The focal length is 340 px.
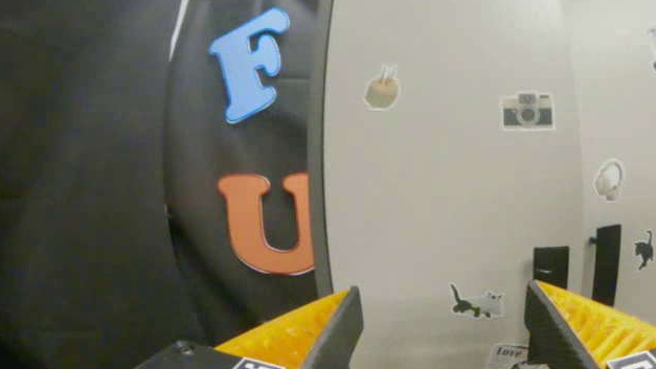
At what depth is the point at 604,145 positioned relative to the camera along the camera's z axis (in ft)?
0.969

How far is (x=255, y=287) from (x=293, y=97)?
0.633 m

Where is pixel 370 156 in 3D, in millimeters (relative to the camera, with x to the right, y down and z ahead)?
(45, -34, 349)

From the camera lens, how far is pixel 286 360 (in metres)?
0.094

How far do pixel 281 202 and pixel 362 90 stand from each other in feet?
2.061

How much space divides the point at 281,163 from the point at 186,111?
14.74 inches

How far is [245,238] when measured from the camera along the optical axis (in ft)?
3.095

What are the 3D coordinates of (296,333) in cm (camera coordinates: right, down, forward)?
(-1.6, 6.2, 11.3)

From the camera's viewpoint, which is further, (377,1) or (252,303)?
(252,303)

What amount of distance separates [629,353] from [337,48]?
15.47 inches

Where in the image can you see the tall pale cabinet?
(448,21)

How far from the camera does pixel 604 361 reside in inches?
2.33

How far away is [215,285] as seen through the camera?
97.0 cm

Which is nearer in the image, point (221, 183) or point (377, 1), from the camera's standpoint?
point (377, 1)

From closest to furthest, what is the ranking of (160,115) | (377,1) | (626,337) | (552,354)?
(626,337) < (552,354) < (377,1) < (160,115)

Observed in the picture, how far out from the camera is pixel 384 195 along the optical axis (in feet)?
1.138

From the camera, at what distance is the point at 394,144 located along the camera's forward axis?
0.341m

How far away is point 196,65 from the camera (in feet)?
3.206
